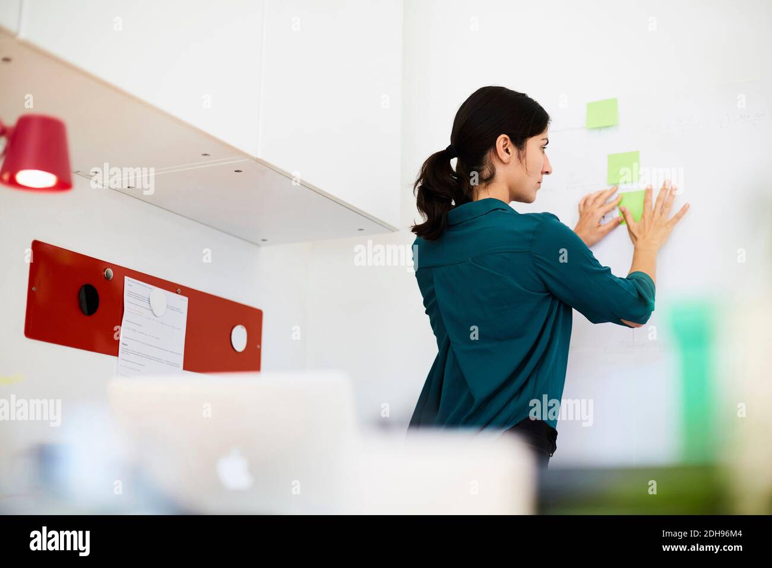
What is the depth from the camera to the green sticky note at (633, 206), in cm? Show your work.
Opposite edges: (637, 190), (637, 221)
Real size across the line of sight ~ 7.7 cm
Size in pixels = 221 - 190 = 31 px
Focal length ~ 800 px
Distance = focal length * real size / size in pixels = 800 * 7.7 / 31 = 198.7 cm
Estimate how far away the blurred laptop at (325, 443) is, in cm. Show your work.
Opposite edges: (126, 446), (527, 446)
Real size across the line of sight ~ 31.8 cm
Size in pixels = 527 - 126 = 401 px
Distance = focal length * real size / size in pixels = 800 * 31.8 / 401 = 63.4 cm
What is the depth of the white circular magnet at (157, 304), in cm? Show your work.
Opposite edges: (156, 287), (159, 317)
Real size across the line of sight ~ 7.2 cm
Size in pixels = sqrt((159 - 156)**2 + (317 - 287)**2) = 30 px
Distance = focal length * real size / size in pixels = 800 * 7.2 / 30 = 192.0 cm
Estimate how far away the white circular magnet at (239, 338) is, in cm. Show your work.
Opposite edges: (239, 324), (239, 352)
Real size across the line of sight ~ 7.7 cm
Size in pixels = 352 - 324 = 28 px
Distance = focal length * real size / size in pixels = 800 * 7.7 / 28 = 220.0 cm
